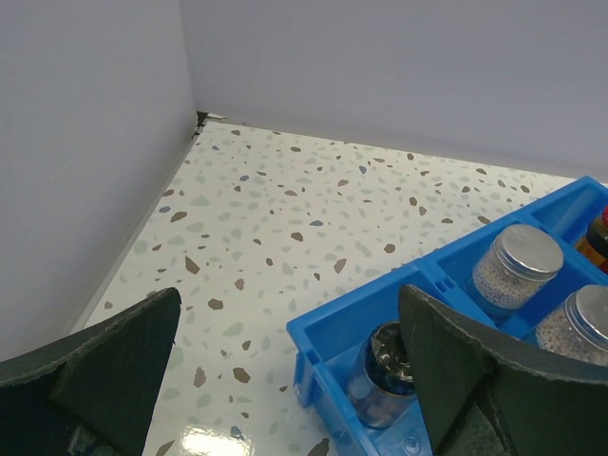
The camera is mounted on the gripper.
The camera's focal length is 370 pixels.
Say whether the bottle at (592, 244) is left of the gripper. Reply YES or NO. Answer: NO
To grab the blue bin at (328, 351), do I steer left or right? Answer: right
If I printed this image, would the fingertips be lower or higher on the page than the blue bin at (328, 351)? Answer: higher
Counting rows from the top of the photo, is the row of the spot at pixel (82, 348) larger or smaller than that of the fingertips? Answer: larger
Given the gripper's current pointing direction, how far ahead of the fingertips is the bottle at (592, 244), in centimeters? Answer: 18.3 cm
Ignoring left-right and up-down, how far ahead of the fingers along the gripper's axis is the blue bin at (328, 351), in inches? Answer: 3.2 in
